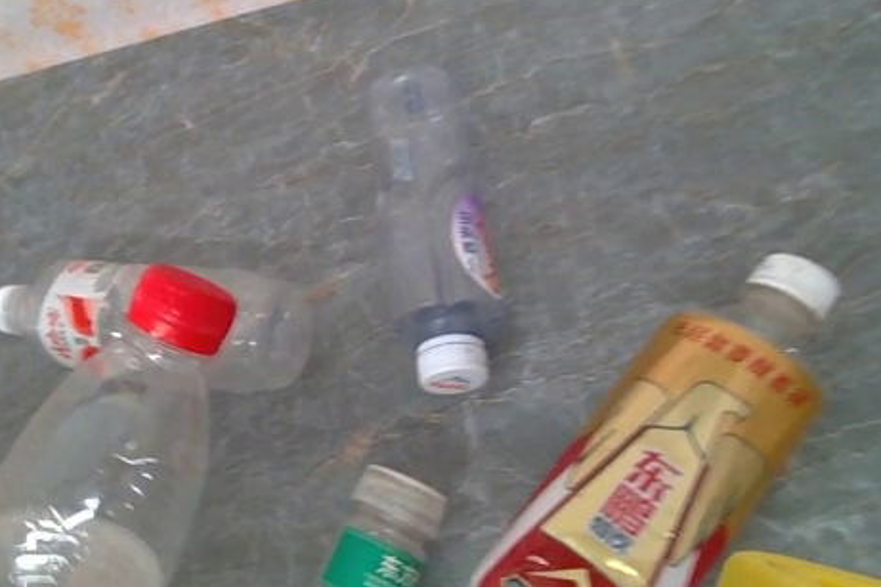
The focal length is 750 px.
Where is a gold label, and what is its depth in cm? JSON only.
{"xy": [704, 421], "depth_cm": 26.3}
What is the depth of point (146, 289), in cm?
23.4
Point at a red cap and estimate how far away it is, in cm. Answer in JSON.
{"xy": [176, 306], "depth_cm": 23.1}
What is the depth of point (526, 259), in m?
0.39
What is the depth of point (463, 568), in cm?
33.9
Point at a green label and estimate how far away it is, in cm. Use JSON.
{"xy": [367, 570], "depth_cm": 30.9}
